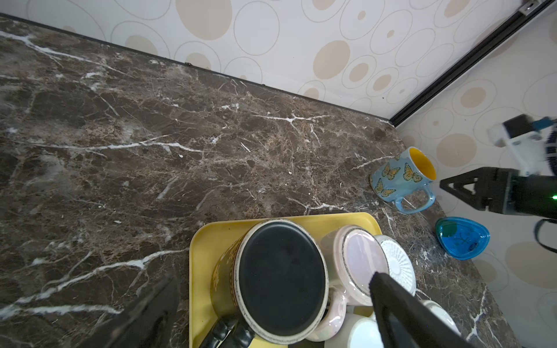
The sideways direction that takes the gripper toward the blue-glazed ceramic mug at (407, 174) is right.
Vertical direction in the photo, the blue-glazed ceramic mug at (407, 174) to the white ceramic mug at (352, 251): down.
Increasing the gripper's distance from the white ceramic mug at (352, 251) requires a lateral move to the left.
